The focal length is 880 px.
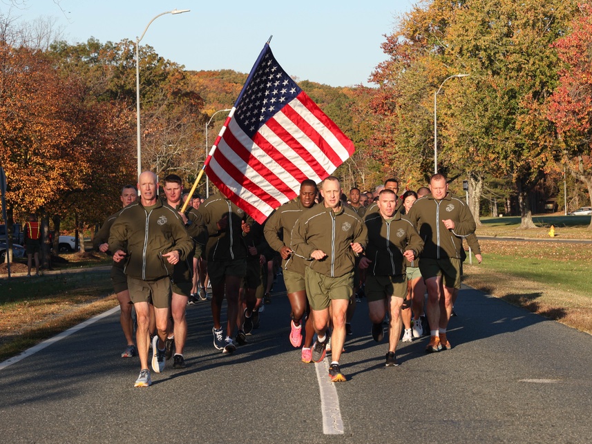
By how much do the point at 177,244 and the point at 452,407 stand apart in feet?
9.68

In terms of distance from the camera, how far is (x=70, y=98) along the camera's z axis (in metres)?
39.7

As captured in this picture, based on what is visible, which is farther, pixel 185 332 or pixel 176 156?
pixel 176 156

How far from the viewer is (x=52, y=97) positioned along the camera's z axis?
33698 millimetres

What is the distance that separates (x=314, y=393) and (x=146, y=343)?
1709mm

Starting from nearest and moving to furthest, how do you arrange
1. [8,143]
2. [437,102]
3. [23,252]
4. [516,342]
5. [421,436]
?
[421,436] < [516,342] < [8,143] < [23,252] < [437,102]

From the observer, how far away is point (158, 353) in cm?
868

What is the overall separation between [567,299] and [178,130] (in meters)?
42.7

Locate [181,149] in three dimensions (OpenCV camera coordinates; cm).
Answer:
(-676, -428, 5168)

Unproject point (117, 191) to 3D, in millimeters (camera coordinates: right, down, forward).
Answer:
(-7964, -1353, 38981)

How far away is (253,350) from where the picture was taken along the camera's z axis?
1031 centimetres

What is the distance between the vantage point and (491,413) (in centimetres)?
681

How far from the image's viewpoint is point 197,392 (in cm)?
771

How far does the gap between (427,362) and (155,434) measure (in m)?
4.10

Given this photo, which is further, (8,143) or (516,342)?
(8,143)

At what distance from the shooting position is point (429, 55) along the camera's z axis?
52.9 m

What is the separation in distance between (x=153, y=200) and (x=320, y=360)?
2.51 metres

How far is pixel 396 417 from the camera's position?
21.8 ft

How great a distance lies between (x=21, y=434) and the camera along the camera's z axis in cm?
618

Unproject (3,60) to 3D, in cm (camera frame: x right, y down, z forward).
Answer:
(-1052, -580, 3143)

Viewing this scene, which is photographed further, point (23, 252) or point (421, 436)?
point (23, 252)

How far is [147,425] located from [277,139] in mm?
4759

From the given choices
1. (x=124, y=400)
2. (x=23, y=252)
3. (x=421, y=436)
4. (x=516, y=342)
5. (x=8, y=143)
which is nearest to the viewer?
(x=421, y=436)
